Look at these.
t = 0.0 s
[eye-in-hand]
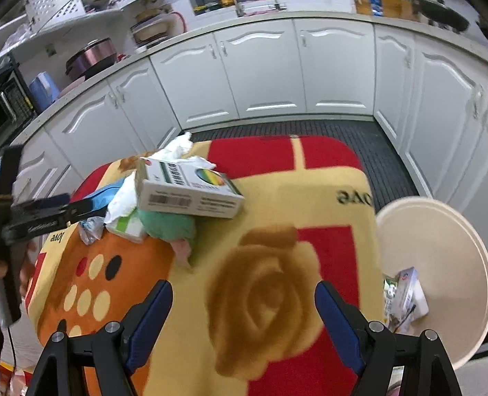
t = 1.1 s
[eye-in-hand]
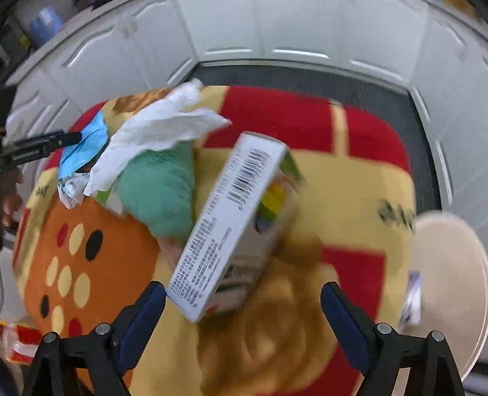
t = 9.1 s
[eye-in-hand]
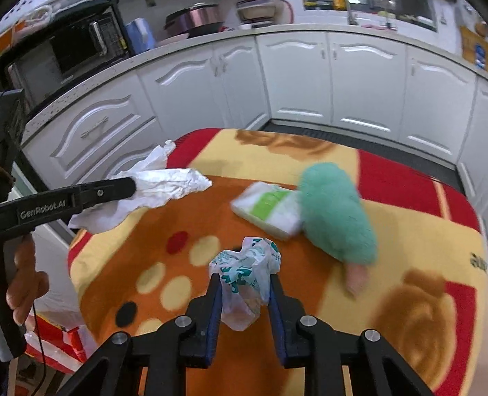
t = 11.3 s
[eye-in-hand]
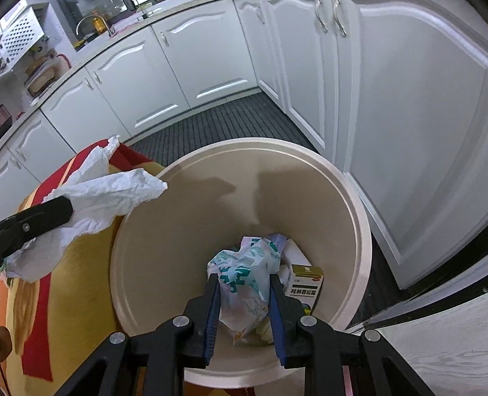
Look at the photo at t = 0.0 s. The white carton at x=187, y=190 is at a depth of 0.178 m.
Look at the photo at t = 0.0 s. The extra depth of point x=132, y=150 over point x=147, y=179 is 0.867 m.
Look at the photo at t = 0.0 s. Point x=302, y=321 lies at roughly 0.138 m from the camera.
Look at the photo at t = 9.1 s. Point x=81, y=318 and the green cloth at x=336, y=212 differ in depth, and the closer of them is the green cloth at x=336, y=212.
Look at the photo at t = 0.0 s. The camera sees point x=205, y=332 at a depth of 0.147 m.
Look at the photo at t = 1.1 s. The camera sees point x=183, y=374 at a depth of 0.113 m.
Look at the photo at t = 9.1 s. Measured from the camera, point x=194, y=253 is 0.211 m away.
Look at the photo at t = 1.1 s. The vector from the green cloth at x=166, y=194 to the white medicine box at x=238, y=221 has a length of 0.067 m.
